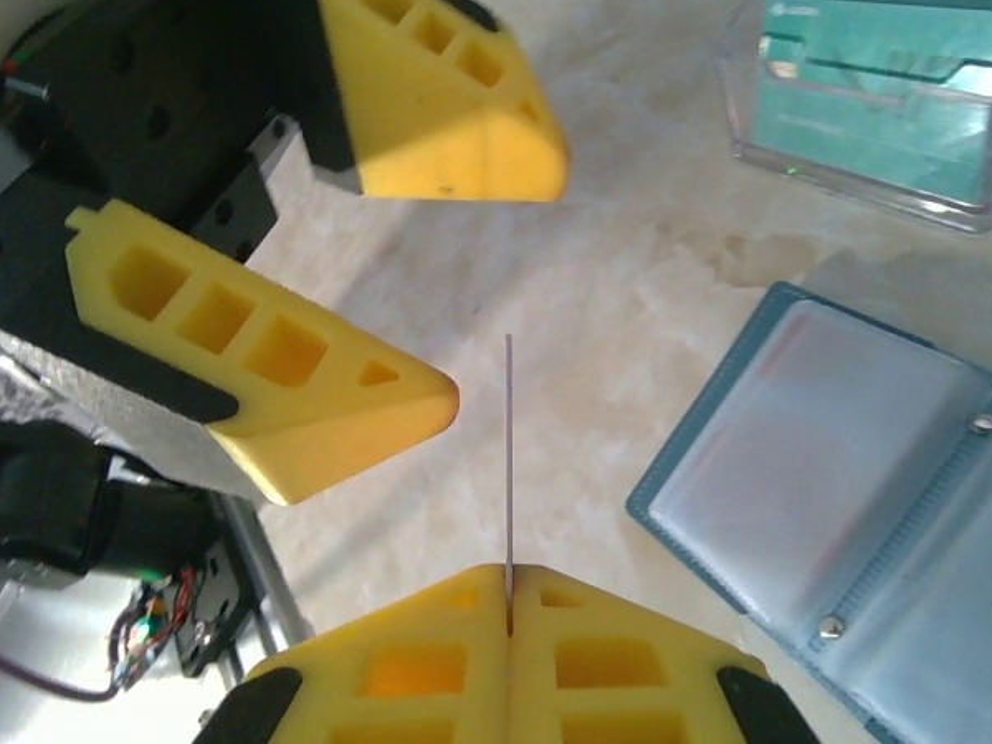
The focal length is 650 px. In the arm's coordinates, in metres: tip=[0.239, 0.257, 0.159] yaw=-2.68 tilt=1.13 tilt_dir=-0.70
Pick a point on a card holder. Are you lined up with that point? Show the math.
Card holder: at (840, 480)
Going straight down, the gripper lands at: (818, 661)
Offset right in the image ≈ 0.019 m
Offset up in the image ≈ 0.050 m
Image right, in the arm's axes = (cos(yaw), sin(yaw)) = (cos(-2.68), sin(-2.68)) = (-0.895, -0.445)
Image up, in the arm's axes = (-sin(yaw), cos(yaw)) = (0.445, -0.895)
Move = offset right · image right + offset up · image up = 0.019 · (-0.895, -0.445) + 0.050 · (0.445, -0.895) = (0.005, -0.053) m
Goal = tip + move = (0.239, 0.257) + (0.005, -0.053) = (0.244, 0.204) m
Distance to move = √(0.005² + (-0.053)²) = 0.053 m
Lined up (within 0.02 m)? 0.053 ≥ 0.02, so no
